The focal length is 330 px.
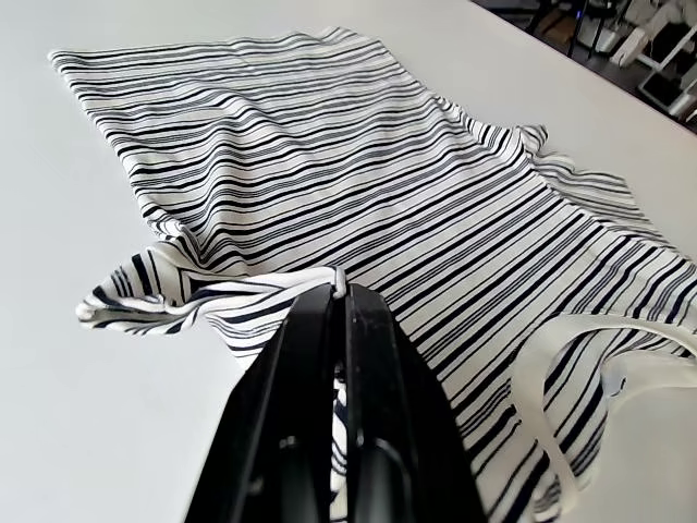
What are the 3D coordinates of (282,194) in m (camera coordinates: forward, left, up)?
(0.232, 0.048, 0.060)

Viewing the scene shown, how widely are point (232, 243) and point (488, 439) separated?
17.6cm

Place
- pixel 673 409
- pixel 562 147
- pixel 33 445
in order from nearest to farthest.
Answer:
pixel 33 445
pixel 673 409
pixel 562 147

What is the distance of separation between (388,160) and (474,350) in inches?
6.92

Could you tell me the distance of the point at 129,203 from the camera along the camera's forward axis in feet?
0.654

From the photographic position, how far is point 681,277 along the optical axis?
9.72 inches

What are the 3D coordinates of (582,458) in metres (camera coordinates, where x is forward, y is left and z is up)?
(0.166, -0.117, -0.090)

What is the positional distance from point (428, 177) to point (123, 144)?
0.228 metres

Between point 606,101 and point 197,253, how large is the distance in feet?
2.024

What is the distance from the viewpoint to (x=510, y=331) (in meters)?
0.205

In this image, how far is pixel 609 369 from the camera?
0.198 m

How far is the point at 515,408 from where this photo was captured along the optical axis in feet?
0.579

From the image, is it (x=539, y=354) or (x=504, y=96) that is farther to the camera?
(x=504, y=96)

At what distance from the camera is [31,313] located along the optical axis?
0.153 metres

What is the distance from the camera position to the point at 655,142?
0.439 metres

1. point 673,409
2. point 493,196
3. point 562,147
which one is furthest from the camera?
point 562,147

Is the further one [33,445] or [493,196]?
[493,196]

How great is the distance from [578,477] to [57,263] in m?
0.282

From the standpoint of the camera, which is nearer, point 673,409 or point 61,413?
point 61,413

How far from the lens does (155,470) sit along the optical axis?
133 mm

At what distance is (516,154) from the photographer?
1.037ft

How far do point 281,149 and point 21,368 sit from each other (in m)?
0.204

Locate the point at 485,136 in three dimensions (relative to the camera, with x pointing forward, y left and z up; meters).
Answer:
(0.327, -0.133, 0.142)
